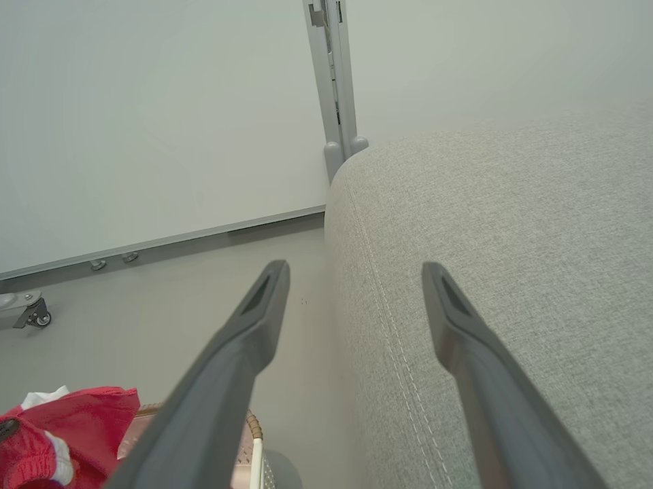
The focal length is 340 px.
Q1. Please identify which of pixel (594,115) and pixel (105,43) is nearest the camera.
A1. Pixel (594,115) is nearer the lens.

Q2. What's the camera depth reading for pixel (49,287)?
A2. 89.8 cm from the camera.

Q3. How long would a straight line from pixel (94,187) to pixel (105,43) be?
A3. ~30.2 cm

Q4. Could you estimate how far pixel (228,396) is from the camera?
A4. 6.8 cm.

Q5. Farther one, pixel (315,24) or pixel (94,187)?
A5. Pixel (94,187) is more distant.

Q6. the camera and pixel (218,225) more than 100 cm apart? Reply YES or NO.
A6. NO

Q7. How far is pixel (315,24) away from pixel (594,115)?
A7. Estimated: 50.3 cm.

